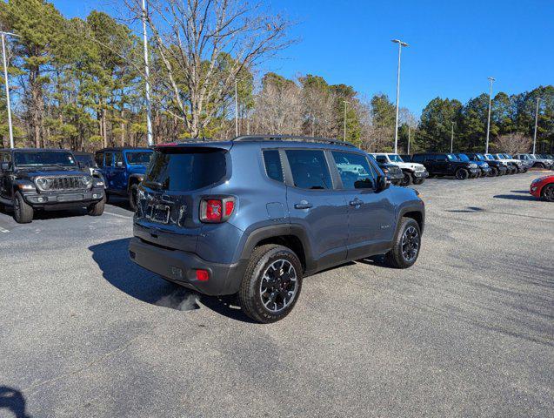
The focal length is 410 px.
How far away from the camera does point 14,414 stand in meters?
2.57

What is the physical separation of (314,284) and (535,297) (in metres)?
2.54

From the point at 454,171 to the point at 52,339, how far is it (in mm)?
27528

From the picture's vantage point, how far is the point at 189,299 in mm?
4582

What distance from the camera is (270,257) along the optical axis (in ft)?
12.5

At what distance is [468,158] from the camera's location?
103 ft

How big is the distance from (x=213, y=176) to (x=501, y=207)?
39.6 ft

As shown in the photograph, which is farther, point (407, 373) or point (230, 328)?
point (230, 328)

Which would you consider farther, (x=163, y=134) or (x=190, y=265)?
(x=163, y=134)

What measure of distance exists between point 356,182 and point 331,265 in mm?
1084

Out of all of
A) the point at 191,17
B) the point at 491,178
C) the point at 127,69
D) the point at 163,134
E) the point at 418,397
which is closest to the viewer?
the point at 418,397

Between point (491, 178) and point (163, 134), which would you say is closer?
point (491, 178)

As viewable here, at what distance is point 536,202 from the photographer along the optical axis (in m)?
14.5

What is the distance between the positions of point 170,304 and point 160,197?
4.00ft

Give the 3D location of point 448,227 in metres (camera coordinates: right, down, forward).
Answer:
(3.90, 0.43, 9.27)

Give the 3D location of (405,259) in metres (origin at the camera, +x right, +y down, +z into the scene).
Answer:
(1.82, 0.71, 5.76)

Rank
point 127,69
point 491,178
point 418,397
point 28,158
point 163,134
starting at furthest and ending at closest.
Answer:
point 163,134, point 127,69, point 491,178, point 28,158, point 418,397

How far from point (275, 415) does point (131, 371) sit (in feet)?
3.95

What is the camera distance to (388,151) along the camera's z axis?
7688cm

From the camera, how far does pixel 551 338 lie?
3.64 metres

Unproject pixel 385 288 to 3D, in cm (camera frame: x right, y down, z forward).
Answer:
(133, 97, 497)

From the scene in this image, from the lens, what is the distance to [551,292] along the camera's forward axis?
193 inches

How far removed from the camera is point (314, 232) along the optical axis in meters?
4.19
